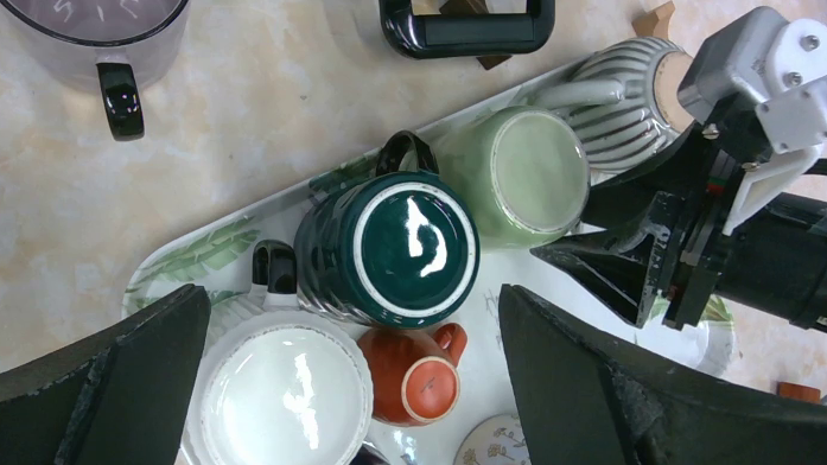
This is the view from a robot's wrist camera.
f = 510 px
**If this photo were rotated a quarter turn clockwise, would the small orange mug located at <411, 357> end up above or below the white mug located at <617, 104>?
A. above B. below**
A

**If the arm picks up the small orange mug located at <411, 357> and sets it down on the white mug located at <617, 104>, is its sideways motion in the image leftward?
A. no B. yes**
A

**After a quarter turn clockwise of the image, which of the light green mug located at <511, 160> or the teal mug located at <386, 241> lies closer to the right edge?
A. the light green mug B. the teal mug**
A

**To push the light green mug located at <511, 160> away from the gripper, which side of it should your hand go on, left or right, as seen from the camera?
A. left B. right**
A

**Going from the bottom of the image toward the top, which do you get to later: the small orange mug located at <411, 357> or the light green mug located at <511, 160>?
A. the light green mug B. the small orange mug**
A

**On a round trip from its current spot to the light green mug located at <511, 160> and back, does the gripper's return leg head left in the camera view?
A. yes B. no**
A

